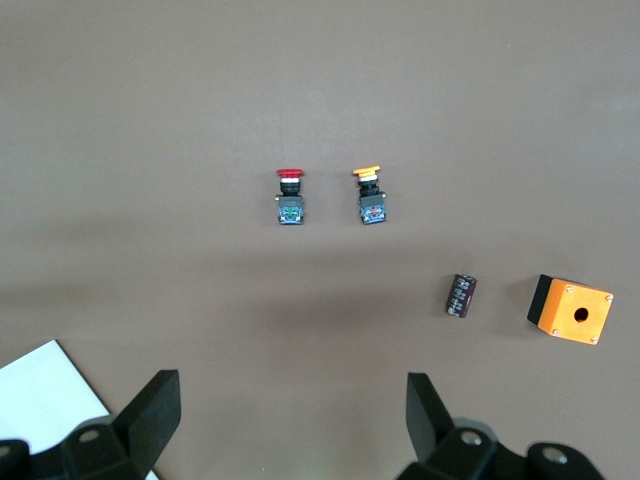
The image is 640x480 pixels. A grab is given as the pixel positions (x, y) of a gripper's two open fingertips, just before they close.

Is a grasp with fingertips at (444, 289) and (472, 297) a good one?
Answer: Yes

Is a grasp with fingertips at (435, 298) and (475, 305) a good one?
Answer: Yes

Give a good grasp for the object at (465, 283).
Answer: [[444, 285], [473, 298]]

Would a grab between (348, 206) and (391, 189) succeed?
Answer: Yes

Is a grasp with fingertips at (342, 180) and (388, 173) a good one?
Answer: Yes

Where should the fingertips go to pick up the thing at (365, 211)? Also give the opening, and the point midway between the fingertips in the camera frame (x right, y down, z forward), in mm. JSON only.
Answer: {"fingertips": [[351, 199], [389, 191]], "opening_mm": 56, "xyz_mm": [70, -68, 568]}

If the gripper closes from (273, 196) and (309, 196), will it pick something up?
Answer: Yes

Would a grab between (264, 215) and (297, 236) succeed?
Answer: No

